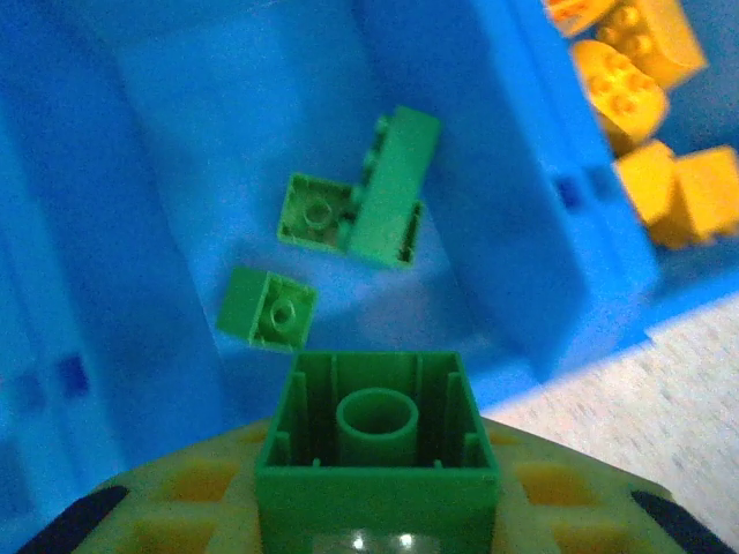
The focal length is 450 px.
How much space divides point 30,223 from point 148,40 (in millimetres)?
157

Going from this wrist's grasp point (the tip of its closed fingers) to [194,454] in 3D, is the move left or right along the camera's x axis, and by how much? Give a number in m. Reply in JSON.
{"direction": "left", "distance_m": 0.029}

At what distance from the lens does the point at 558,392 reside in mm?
236

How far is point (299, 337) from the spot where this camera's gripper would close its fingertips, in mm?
125

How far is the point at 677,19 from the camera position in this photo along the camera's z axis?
222mm

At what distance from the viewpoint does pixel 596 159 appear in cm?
12.8

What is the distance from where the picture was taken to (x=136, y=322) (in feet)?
0.479

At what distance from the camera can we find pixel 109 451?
11.1 cm

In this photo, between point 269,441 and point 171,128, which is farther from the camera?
point 171,128

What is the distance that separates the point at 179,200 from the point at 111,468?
145 mm

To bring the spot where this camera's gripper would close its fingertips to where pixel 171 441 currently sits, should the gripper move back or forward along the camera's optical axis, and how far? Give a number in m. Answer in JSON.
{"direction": "forward", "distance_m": 0.046}

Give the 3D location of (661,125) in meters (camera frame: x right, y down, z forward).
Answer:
(0.163, -0.085, 0.249)

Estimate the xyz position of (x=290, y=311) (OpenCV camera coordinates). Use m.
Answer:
(-0.037, 0.016, 0.209)

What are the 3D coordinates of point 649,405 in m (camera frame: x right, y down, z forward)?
(0.151, 0.070, 0.239)

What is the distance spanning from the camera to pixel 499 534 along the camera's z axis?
0.181 feet

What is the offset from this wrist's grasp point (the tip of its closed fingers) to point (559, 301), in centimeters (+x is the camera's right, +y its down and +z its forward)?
(5.9, -2.6, 4.9)

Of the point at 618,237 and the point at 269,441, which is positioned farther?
the point at 618,237

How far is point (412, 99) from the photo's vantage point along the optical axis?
0.670 feet

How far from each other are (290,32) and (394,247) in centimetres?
14.2

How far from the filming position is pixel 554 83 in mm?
129

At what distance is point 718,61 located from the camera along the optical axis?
218 millimetres

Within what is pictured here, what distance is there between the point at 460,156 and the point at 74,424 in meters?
0.152

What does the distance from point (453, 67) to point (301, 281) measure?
12.1 centimetres

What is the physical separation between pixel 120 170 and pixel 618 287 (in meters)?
0.186

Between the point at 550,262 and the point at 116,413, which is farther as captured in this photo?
the point at 550,262

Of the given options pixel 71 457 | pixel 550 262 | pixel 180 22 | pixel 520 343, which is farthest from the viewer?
pixel 180 22

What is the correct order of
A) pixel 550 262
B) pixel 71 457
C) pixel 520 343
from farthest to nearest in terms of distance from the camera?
pixel 520 343 > pixel 550 262 > pixel 71 457
